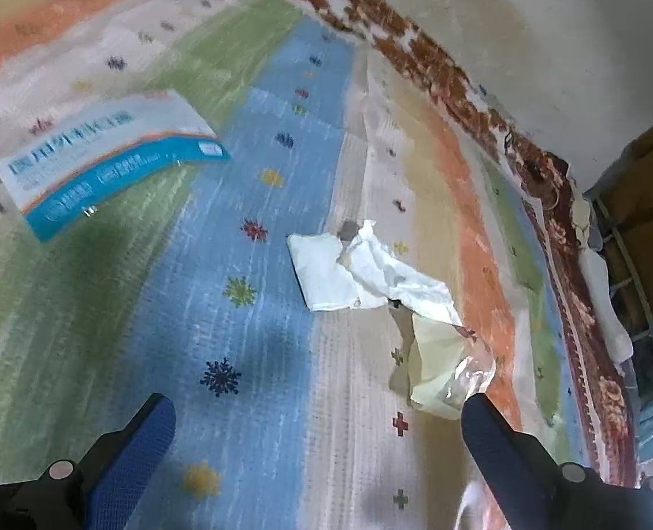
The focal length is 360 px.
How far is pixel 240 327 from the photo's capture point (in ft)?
0.698

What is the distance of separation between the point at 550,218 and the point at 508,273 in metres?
0.614

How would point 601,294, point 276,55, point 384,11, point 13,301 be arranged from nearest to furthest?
point 13,301 < point 276,55 < point 384,11 < point 601,294

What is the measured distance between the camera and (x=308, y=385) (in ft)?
0.715

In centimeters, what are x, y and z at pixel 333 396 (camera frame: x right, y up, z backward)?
(0.5, -8.7, -22.5)

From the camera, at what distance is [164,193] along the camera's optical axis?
0.223 meters

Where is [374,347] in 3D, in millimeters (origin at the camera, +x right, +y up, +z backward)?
(38, -65, -271)

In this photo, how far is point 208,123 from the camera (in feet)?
0.937

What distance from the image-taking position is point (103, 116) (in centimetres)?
19.6

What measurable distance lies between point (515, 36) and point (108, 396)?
124.7cm

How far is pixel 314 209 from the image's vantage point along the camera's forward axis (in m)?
0.309

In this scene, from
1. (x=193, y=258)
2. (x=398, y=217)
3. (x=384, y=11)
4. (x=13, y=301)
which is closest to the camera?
(x=13, y=301)

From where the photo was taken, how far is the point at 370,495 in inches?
7.82

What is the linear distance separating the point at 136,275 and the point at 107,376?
62 mm

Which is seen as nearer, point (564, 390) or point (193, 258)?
point (193, 258)

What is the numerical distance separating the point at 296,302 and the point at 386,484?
145mm

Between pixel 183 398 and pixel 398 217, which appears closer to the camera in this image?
pixel 183 398

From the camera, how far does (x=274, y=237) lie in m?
0.268

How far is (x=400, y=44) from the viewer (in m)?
0.786

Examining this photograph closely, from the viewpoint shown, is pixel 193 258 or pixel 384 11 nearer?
pixel 193 258

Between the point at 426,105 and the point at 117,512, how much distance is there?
81.8cm

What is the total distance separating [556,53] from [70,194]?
128.0 centimetres

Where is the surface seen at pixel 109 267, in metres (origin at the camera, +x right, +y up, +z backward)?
(-0.124, 0.001, -0.176)
